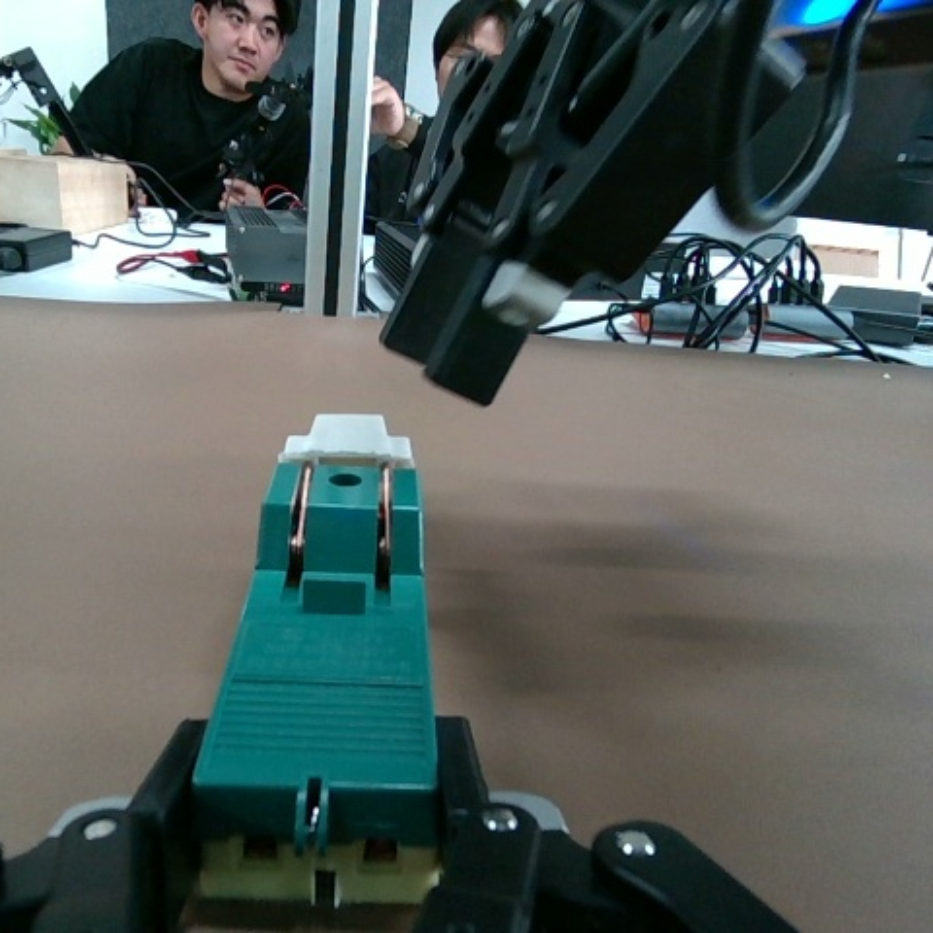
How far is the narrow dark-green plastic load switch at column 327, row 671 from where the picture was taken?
0.150 m
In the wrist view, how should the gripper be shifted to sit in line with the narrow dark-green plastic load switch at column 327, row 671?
right by 0.002 m, then up by 0.024 m
